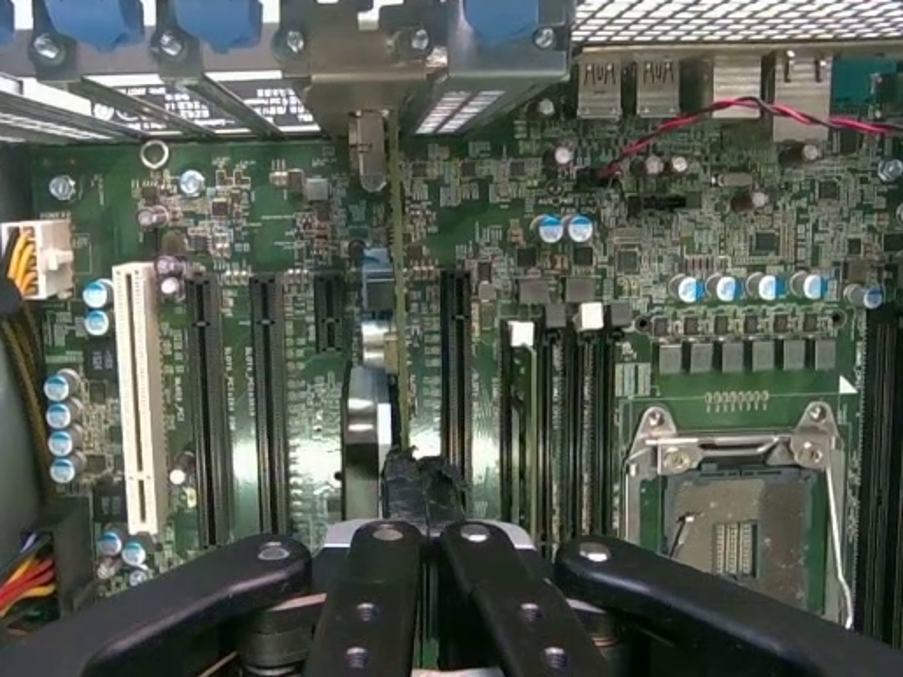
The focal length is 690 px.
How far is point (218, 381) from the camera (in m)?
0.226
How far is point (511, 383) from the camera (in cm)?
22.7
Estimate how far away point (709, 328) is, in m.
0.229
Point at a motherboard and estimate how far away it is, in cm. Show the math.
Pixel: (632, 353)
Edges: (44, 325), (868, 358)
Size in the image = √((868 − 44)² + (358 − 325)²) = 825 px
Real size ≈ 27.5 cm
Distance = focal length × real size / size in the image = 690 × 27.5 / 825 = 23.0 cm
